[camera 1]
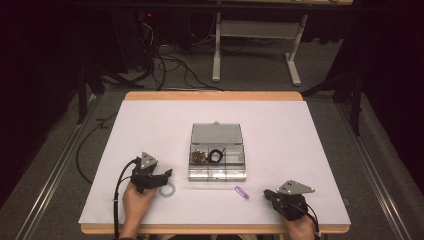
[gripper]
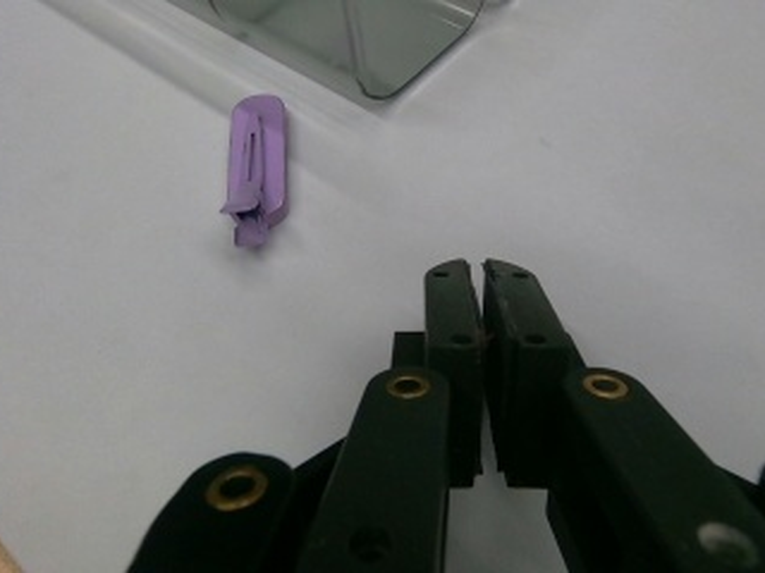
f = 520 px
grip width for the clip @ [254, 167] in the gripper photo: 0.6 inches
